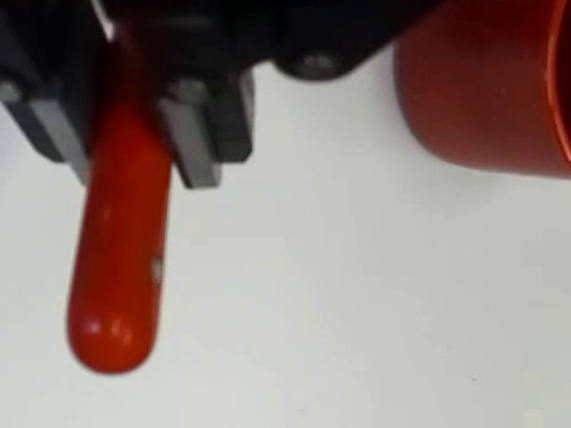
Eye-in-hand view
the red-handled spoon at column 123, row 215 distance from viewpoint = 14.3 centimeters
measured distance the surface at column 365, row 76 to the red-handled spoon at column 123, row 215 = 20.0 centimeters
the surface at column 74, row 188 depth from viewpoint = 26.9 centimeters
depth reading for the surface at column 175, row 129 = 14.4 centimeters
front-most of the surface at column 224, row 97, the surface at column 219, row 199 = the surface at column 224, row 97
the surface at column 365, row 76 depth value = 32.7 centimeters
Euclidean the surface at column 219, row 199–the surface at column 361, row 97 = 7.1 centimeters
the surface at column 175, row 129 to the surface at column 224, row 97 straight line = 1.0 centimeters
